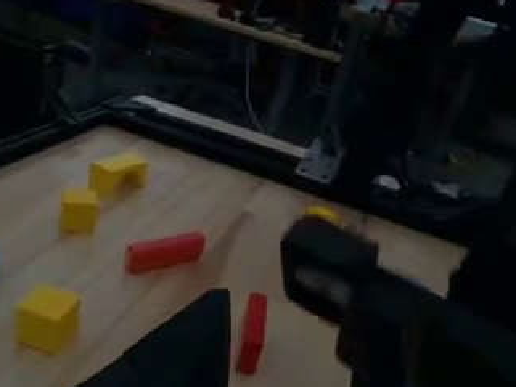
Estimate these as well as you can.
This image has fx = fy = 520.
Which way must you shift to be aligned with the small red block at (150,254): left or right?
left
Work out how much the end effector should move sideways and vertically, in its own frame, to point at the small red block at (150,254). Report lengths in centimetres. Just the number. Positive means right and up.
(-11.5, -12.2)
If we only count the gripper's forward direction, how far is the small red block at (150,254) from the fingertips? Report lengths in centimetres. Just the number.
31.8
